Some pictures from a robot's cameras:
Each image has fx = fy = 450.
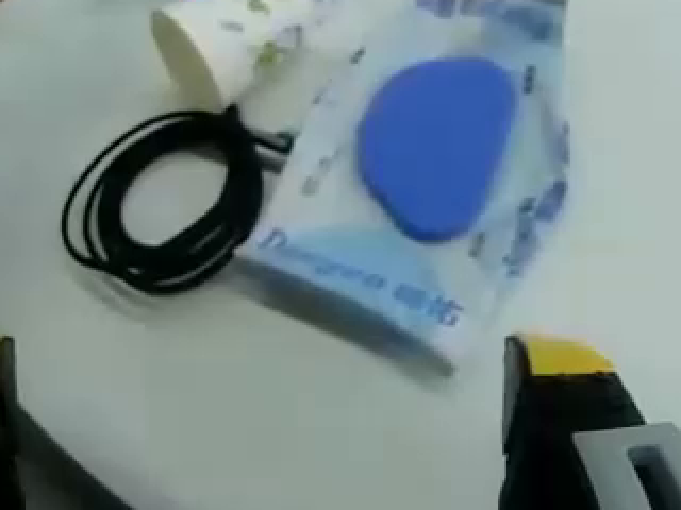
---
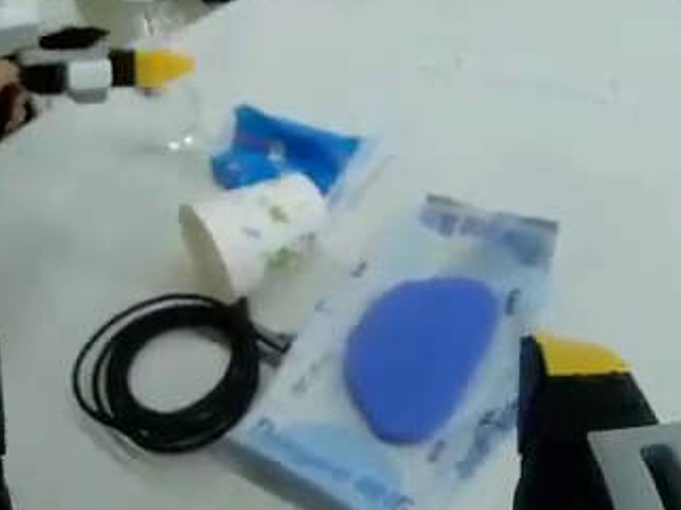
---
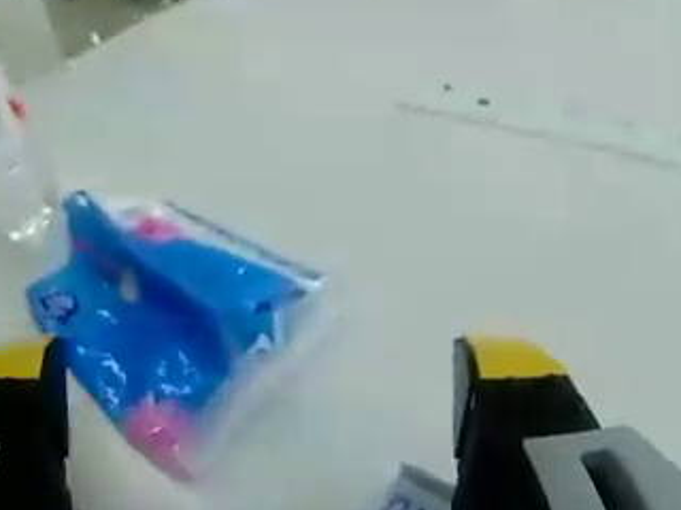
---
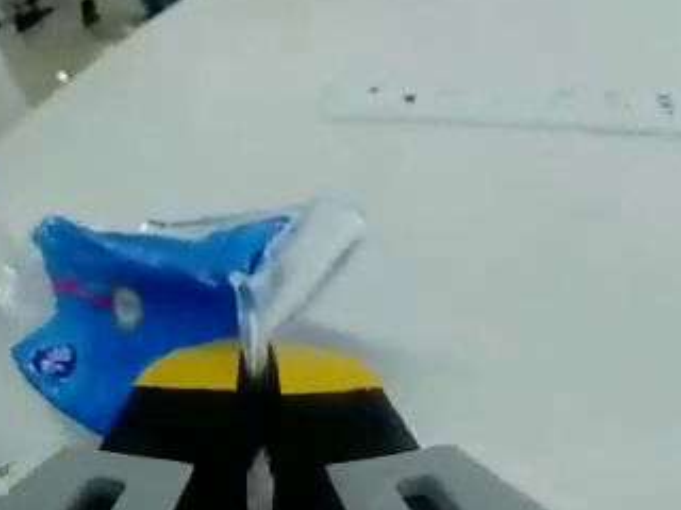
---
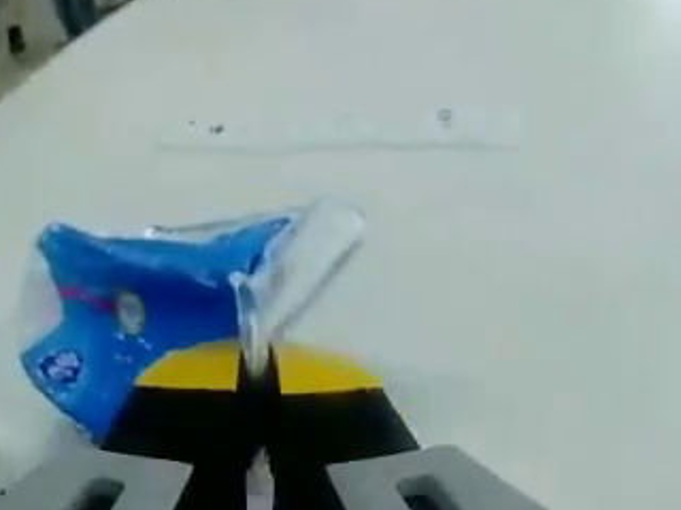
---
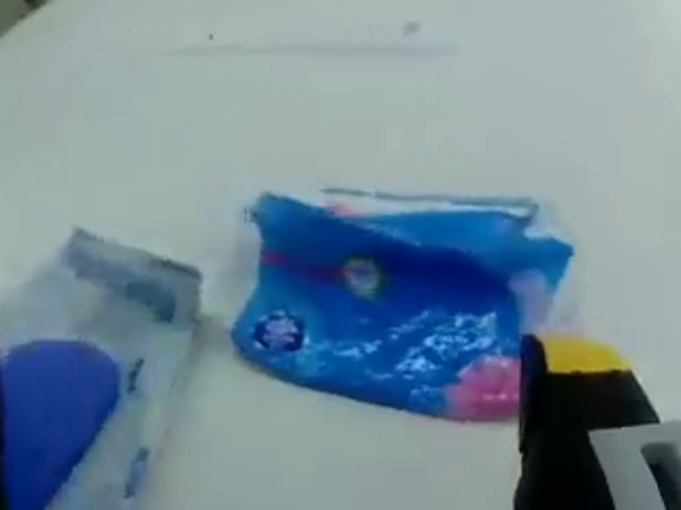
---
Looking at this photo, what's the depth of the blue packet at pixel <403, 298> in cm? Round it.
Its depth is about 19 centimetres.
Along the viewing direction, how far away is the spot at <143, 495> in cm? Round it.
15 centimetres from the camera.
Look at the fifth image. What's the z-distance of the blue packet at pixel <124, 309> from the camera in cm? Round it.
Looks like 16 centimetres.
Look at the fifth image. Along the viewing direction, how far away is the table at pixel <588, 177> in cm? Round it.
Looks like 27 centimetres.
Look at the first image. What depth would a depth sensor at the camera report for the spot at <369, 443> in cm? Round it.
Looks like 17 centimetres.
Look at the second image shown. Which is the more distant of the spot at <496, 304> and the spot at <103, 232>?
The spot at <103, 232> is the farther one.
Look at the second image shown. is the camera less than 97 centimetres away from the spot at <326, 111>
Yes.
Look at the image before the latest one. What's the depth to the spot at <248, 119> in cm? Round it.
It's about 38 centimetres away.
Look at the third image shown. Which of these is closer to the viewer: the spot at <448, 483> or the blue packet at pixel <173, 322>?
The spot at <448, 483> is the nearer one.
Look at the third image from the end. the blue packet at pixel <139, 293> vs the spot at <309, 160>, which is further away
That's the spot at <309, 160>.
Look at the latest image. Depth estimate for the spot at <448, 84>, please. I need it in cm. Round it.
29 centimetres.
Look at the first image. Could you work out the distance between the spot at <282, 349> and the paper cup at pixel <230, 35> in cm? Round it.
roughly 16 centimetres
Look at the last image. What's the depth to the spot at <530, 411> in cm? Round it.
Close to 9 centimetres.
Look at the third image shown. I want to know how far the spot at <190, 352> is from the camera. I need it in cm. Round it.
Roughly 17 centimetres from the viewpoint.
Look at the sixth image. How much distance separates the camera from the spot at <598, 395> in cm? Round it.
Looks like 8 centimetres.
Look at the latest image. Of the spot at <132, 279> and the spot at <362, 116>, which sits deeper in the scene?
The spot at <362, 116> is further away.
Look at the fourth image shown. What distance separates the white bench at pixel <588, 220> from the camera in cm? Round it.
Maybe 21 centimetres.
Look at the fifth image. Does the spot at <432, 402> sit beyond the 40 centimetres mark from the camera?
No.
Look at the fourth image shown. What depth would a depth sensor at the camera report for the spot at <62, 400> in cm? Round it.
That's 14 centimetres.
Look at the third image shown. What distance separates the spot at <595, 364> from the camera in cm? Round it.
Roughly 17 centimetres from the viewpoint.
